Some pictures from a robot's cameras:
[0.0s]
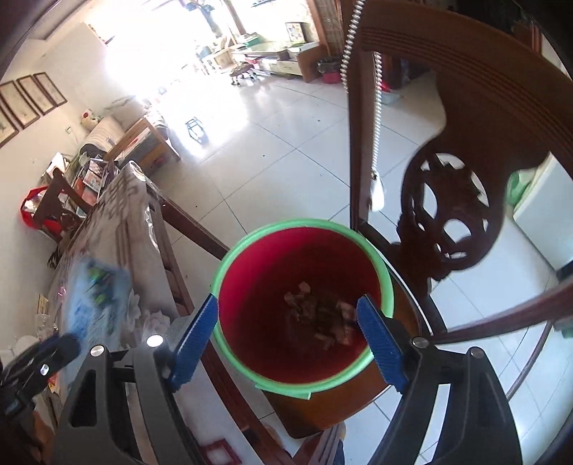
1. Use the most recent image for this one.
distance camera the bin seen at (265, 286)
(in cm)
43.0
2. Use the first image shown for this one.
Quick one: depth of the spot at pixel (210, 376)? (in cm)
22.0
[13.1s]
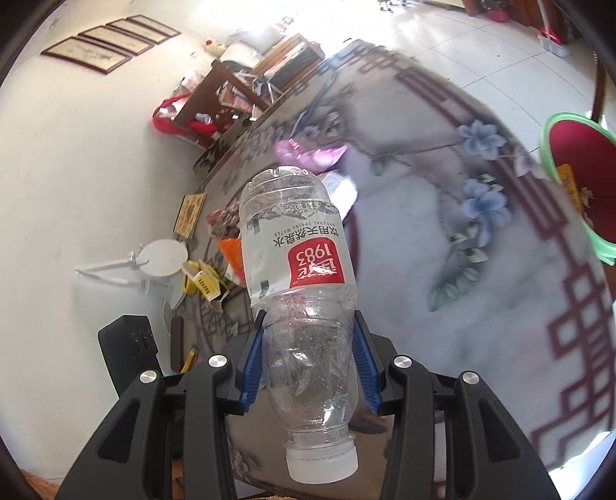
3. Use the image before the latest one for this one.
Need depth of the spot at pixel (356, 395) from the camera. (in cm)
39.1
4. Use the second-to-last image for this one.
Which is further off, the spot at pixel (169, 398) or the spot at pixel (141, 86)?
spot at pixel (141, 86)
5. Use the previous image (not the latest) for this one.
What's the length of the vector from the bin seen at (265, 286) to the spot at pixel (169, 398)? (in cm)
38.4
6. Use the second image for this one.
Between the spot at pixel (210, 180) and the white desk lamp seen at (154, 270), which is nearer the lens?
white desk lamp seen at (154, 270)
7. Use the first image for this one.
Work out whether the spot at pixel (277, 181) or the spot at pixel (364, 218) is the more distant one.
spot at pixel (277, 181)
